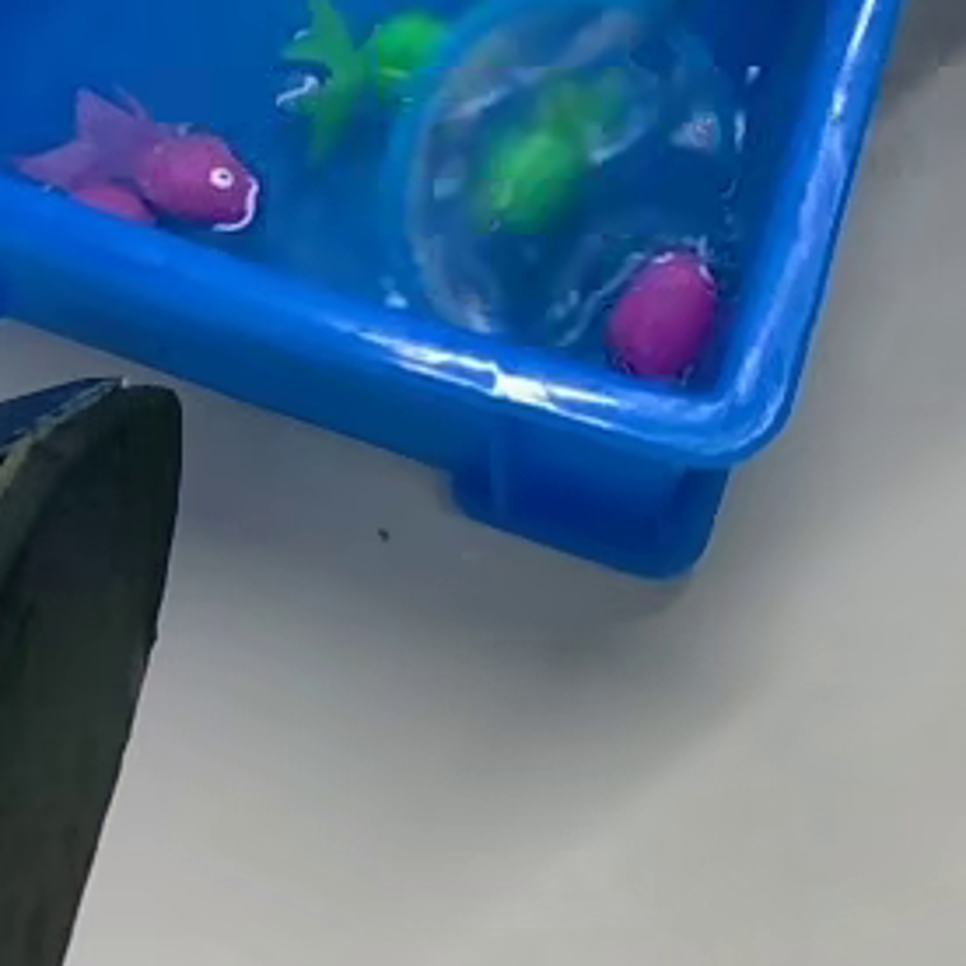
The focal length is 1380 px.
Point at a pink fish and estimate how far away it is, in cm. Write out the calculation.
Pixel: (187, 173)
Edges: (73, 135), (253, 213)
Span in the image = √((253 - 73)² + (213 - 135)²) = 196 px
Real span ≈ 3.7 cm
Depth = focal length × real span / span in the image = 1380 × 3.7 / 196 = 26.1 cm
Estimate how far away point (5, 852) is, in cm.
6.6
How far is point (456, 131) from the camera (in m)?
0.247
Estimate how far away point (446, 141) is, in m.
0.247
